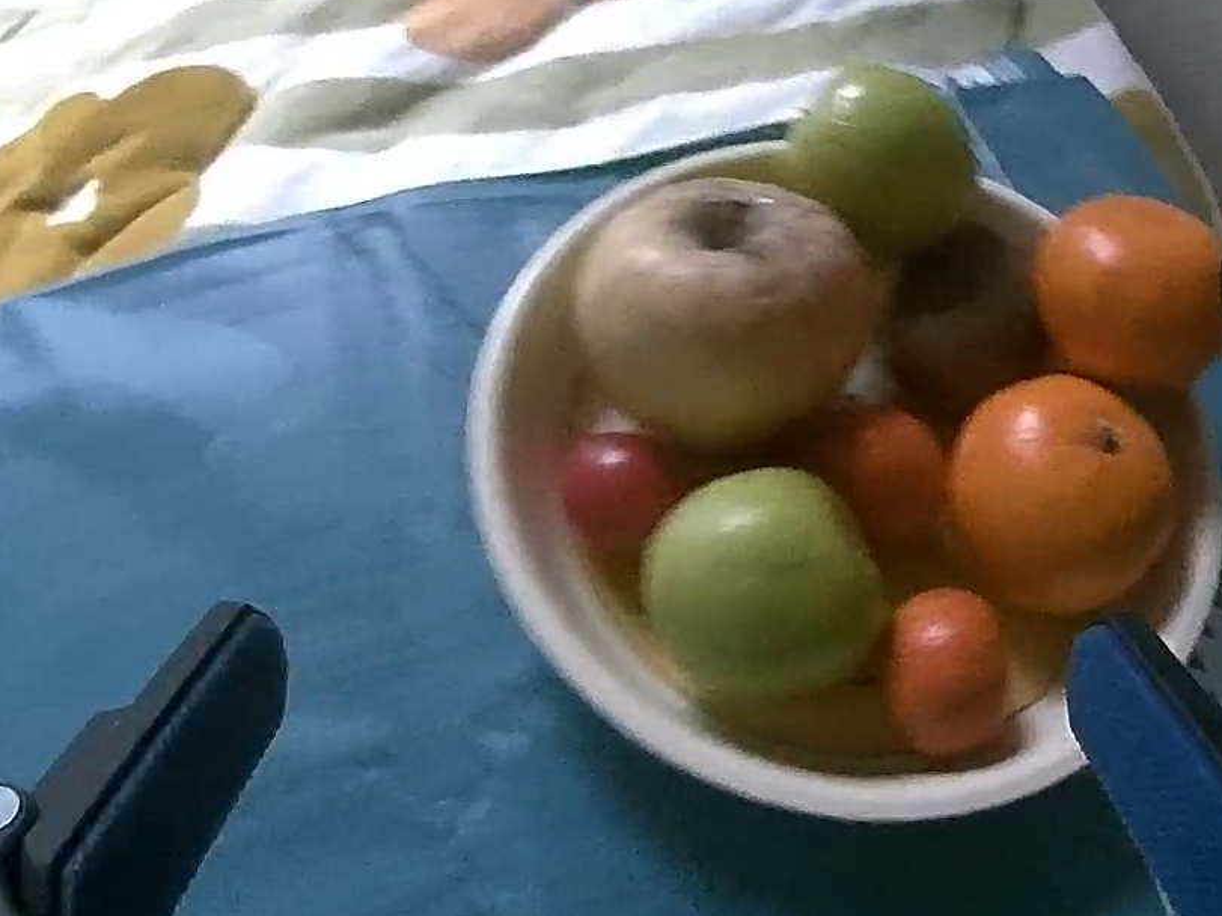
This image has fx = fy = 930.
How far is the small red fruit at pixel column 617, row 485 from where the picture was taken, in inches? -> 8.2 in.
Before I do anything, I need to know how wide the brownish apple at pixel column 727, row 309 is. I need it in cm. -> 6.8 cm.
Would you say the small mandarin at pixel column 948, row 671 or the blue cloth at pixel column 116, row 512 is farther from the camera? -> The blue cloth.
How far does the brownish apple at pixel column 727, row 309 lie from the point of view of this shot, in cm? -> 20.1 cm.
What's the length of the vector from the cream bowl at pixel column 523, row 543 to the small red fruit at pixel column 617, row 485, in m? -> 0.025 m.
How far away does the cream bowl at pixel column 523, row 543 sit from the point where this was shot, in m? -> 0.201 m.
